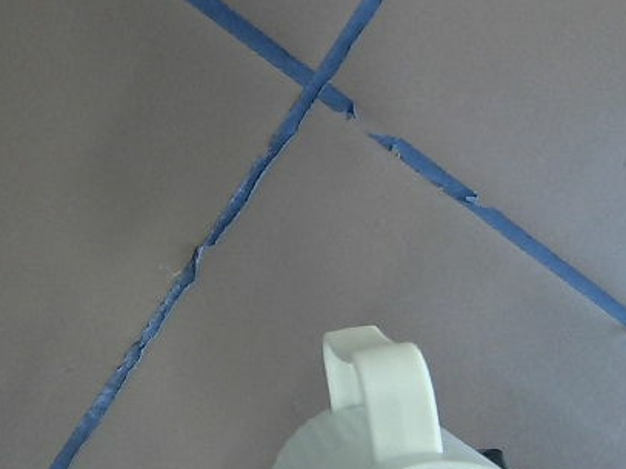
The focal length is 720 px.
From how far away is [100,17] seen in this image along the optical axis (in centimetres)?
34.1

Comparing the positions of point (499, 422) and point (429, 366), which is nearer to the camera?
point (429, 366)

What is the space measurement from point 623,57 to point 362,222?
0.610 feet

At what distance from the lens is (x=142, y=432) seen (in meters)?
0.415

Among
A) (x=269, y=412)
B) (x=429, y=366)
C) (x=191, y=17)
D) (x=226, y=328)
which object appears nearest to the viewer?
(x=191, y=17)

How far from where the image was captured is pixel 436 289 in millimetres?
451

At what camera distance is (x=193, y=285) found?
1.305 feet

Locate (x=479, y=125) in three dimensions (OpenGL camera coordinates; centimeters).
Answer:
(9.6, 6.3, -42.6)

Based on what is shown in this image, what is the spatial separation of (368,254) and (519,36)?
0.490 ft

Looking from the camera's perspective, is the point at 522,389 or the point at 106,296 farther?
the point at 522,389

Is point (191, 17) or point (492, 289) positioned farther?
point (492, 289)

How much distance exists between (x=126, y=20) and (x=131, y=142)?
5.9 centimetres

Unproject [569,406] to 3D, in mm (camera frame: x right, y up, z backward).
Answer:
(183, -123, -519)

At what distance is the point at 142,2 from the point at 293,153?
109 millimetres

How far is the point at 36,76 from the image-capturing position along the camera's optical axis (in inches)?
13.37

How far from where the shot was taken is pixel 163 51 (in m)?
0.355

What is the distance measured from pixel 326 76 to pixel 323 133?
1.20 inches

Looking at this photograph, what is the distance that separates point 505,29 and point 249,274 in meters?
0.198

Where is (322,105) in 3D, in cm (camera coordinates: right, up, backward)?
(0.5, 7.0, -39.1)

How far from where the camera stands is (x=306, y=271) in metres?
0.418

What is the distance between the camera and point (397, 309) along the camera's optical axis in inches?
17.58

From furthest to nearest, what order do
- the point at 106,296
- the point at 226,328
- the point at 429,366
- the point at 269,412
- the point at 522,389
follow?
the point at 522,389 → the point at 429,366 → the point at 269,412 → the point at 226,328 → the point at 106,296

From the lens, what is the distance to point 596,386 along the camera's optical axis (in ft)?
1.711
